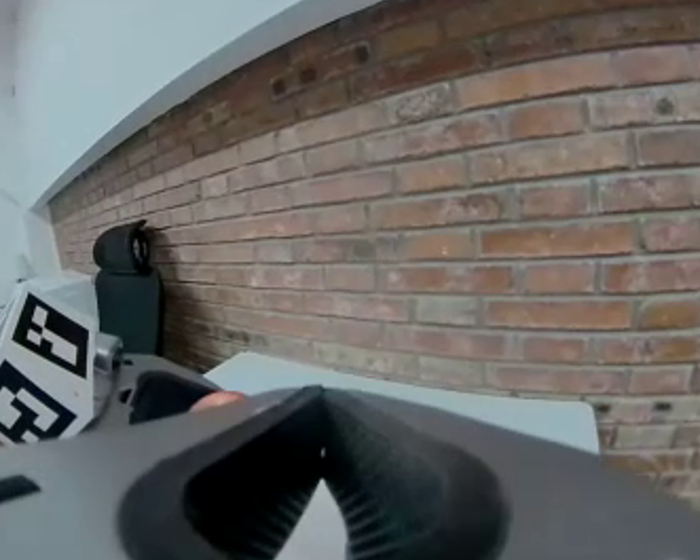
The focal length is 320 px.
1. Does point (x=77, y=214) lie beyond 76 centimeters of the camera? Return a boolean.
true
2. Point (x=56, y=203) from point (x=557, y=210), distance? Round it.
Going straight from point (x=56, y=203) to point (x=557, y=210) covers 234 centimeters.
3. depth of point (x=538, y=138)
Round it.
Seen from the camera, point (x=538, y=138) lies at a depth of 38 centimeters.
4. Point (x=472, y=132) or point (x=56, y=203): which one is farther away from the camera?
Of point (x=472, y=132) and point (x=56, y=203), the camera is farther from point (x=56, y=203).
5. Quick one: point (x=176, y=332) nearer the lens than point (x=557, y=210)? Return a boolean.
false
